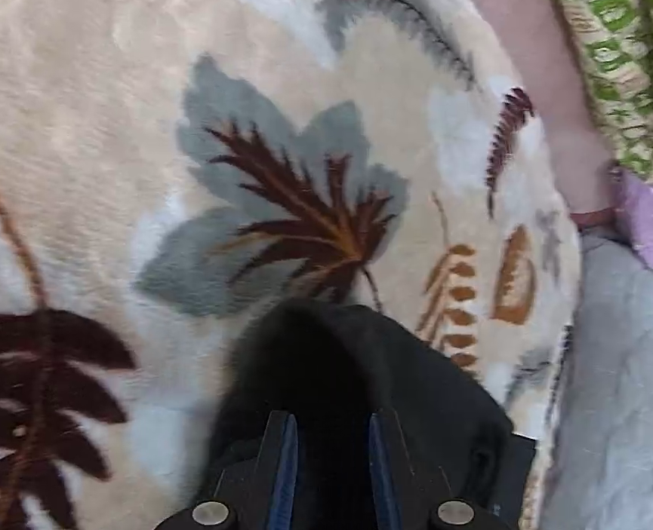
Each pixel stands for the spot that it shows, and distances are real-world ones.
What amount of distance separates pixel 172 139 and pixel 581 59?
43.7 centimetres

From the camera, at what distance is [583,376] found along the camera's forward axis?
0.668m

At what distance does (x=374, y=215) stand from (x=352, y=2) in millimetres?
123

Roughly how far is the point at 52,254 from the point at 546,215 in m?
0.618

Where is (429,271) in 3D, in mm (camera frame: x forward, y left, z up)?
(290, -65, -3)

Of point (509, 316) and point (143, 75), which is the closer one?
point (143, 75)

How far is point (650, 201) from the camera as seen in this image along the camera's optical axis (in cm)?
62.4

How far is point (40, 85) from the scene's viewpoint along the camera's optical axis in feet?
0.334

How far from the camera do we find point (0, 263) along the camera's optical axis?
3.68 inches

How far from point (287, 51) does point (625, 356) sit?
2.395 feet

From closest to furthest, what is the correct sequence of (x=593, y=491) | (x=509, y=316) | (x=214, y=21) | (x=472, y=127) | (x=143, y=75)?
1. (x=143, y=75)
2. (x=214, y=21)
3. (x=472, y=127)
4. (x=509, y=316)
5. (x=593, y=491)

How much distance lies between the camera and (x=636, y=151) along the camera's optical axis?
0.451 meters

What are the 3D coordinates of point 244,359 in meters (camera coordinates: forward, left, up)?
(0.164, 0.030, -0.034)

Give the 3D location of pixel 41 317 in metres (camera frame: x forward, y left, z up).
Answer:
(0.103, 0.073, -0.012)

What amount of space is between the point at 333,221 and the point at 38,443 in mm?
153

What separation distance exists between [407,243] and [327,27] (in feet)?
0.424

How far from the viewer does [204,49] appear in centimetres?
15.2

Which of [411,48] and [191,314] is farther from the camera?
[411,48]

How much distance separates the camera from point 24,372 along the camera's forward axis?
0.097m

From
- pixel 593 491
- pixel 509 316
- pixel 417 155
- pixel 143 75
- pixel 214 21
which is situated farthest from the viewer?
pixel 593 491

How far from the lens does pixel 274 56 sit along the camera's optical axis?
0.596 feet

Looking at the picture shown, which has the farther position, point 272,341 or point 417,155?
point 417,155

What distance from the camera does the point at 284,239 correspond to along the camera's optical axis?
186mm
